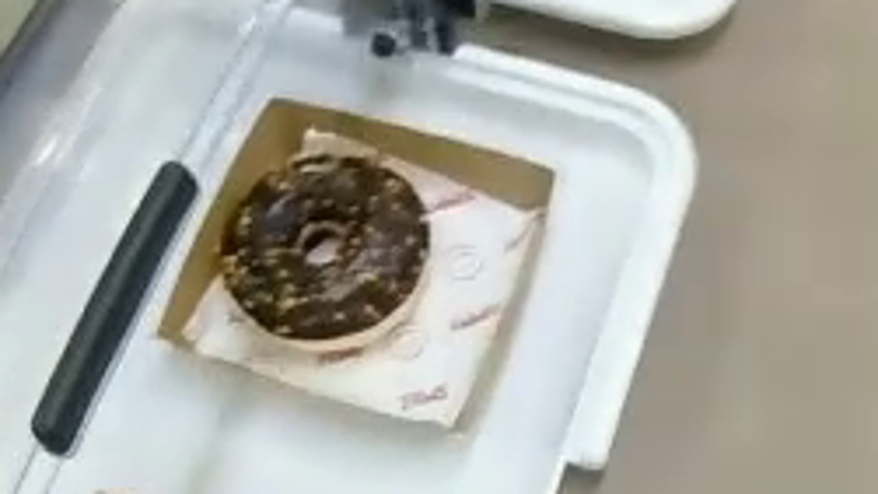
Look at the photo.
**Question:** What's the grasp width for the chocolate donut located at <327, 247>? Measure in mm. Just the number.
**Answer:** 92

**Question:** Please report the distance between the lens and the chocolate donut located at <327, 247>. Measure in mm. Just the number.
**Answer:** 550

